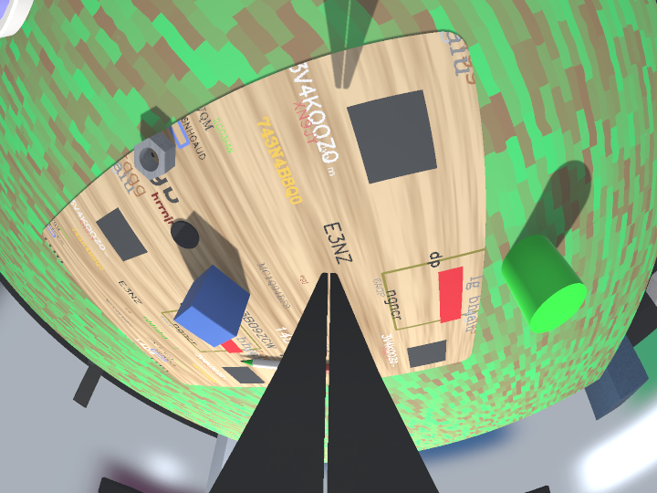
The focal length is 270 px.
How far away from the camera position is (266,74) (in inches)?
4.89

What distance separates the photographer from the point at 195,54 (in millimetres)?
115

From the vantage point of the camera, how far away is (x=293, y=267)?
203 mm

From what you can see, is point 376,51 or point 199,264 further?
point 199,264

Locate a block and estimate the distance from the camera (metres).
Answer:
[213, 308], 0.184 metres

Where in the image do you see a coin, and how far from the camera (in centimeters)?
[184, 235], 18.7 centimeters

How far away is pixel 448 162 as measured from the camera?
0.148m

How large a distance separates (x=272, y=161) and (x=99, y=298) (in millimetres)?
304

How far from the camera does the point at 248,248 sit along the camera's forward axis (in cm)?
19.4

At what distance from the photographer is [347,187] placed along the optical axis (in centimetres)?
16.2

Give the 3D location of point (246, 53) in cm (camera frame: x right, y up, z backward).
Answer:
(-4.4, 10.4, -11.6)

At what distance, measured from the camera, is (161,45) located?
0.355ft

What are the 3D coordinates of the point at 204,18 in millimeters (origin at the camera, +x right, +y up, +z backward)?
(-68, 126, -102)

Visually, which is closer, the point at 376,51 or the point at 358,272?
the point at 376,51

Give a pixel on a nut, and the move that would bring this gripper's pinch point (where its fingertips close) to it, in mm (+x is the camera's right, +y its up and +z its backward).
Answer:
(147, 159), offset (-121, 71, -26)

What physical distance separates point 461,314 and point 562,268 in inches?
4.29

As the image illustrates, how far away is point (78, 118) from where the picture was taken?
0.129 metres

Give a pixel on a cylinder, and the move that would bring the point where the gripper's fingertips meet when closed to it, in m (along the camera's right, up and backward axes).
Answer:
(542,283), offset (0.147, -0.012, -0.025)

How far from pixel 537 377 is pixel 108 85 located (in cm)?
66.3

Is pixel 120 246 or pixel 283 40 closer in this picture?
pixel 283 40

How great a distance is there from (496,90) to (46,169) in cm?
37.0
